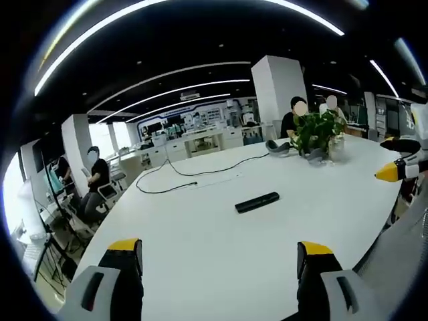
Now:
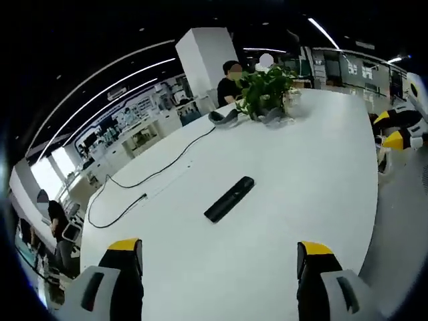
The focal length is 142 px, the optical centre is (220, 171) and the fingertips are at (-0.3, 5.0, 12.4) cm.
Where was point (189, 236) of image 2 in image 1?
[217, 216]
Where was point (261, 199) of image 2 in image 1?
[281, 209]
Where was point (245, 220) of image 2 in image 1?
[262, 218]
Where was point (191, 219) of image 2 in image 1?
[224, 207]
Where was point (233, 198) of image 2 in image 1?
[260, 202]
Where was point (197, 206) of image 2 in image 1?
[232, 200]
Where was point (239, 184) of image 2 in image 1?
[268, 195]
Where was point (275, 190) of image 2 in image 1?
[293, 206]
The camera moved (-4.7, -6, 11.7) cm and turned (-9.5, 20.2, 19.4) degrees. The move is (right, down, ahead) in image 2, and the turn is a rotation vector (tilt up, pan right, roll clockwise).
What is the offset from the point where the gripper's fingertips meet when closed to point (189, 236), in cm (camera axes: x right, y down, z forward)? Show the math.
Same point in image 1: (217, 216)
Lens distortion: too large to triangulate
Depth by eye ≈ 29.3 cm
Right of the camera ≈ -7.1 cm
Down from the camera ≈ 14.7 cm
From the fingertips = (right, down, depth) - fingertips = (-7.1, 14.7, 29.3) - (-0.3, 5.0, 12.4) = (-6.8, 9.7, 16.9) cm
Between the fingers? no
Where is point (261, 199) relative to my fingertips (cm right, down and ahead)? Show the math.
Same point in image 1: (281, 209)
Lens distortion: too large to triangulate
Depth by eye ≈ 31.4 cm
Right of the camera ≈ 9.5 cm
Down from the camera ≈ 6.5 cm
From the fingertips = (right, down, depth) - fingertips = (9.5, 6.5, 31.4) - (-0.3, 5.0, 12.4) = (9.8, 1.5, 19.0) cm
Between the fingers? no
